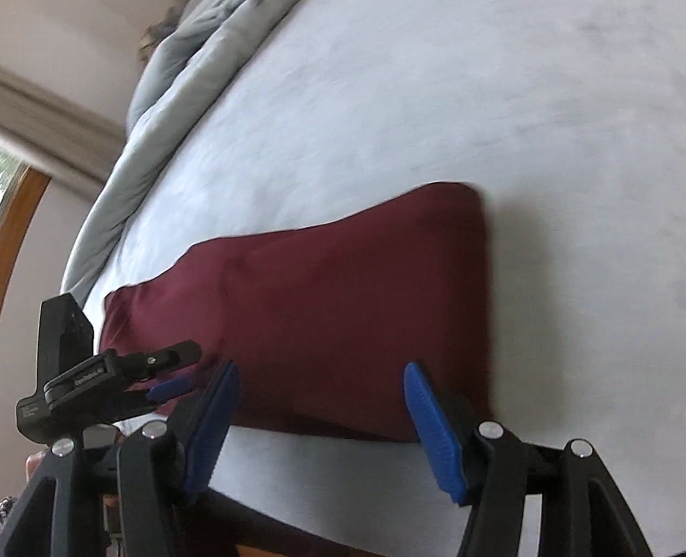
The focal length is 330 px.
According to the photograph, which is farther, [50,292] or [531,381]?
[50,292]

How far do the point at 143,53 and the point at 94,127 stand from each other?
768 mm

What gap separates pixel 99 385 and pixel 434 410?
20.2 cm

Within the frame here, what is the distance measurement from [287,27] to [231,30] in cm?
16.9

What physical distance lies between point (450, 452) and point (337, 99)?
46.1 cm

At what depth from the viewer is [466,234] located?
0.699 feet

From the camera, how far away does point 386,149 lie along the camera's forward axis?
32.4cm

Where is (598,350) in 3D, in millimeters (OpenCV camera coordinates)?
(156, 41, 155)

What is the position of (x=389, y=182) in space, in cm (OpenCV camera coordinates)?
(4.4, -9.1, 30.4)

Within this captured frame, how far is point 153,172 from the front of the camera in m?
0.782

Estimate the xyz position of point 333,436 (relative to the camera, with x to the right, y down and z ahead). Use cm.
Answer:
(-0.7, 12.3, 23.9)

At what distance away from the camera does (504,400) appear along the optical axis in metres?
0.181

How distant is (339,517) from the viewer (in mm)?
207

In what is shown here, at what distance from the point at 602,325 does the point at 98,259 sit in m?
1.038

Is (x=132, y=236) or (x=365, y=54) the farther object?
(x=132, y=236)

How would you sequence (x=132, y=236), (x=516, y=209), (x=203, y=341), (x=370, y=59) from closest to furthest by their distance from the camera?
(x=516, y=209), (x=203, y=341), (x=370, y=59), (x=132, y=236)

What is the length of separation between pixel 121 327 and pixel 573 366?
1.861 ft

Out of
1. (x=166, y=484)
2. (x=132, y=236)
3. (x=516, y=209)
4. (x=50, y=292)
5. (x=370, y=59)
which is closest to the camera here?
(x=166, y=484)

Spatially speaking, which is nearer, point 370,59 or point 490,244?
point 490,244

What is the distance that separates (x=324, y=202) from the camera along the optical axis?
1.140ft

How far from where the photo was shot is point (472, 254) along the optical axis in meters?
0.210

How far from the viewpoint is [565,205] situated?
196 millimetres

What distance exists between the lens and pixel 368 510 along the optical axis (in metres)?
0.198
